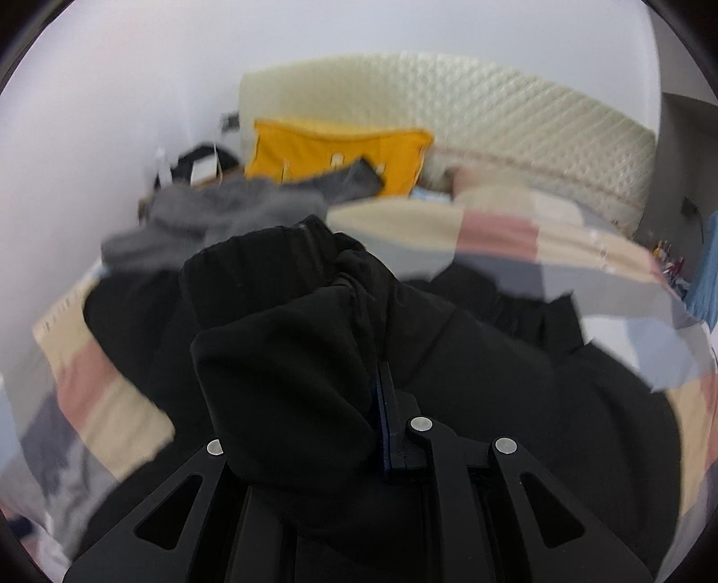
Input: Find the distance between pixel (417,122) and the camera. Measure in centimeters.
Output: 75.8 centimeters
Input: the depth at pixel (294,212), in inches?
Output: 17.9 inches
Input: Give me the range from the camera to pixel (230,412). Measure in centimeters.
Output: 6.6 centimeters
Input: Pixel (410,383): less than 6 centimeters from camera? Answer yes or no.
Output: No
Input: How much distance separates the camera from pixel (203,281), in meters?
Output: 0.099 meters
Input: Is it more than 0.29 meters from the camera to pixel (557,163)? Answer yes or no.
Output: Yes
